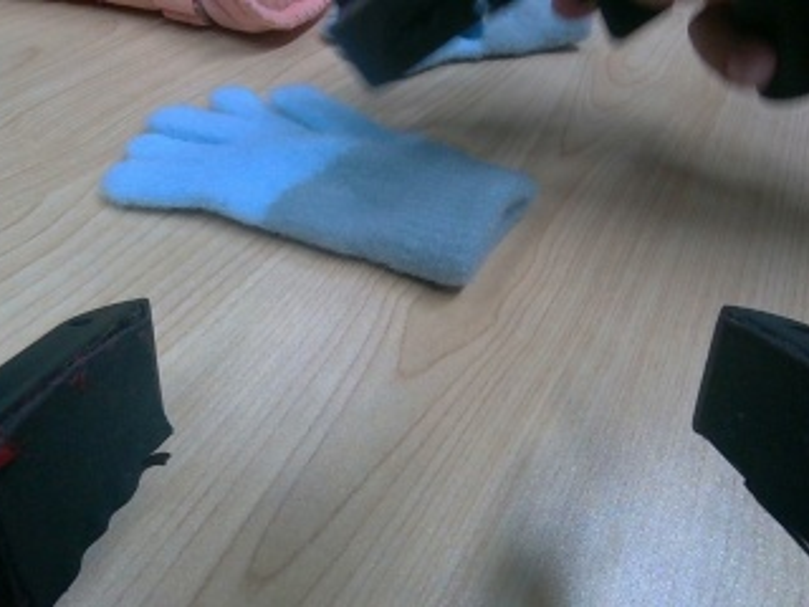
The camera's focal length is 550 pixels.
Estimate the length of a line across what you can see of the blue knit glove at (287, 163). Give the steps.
Physical span ≈ 13.6 cm
Edges: (148, 129), (516, 221)
Apparent span = √((516 − 148)² + (221 − 129)²) = 379 px
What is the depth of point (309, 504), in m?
0.12
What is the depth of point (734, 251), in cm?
18.8
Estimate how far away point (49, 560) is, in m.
0.06
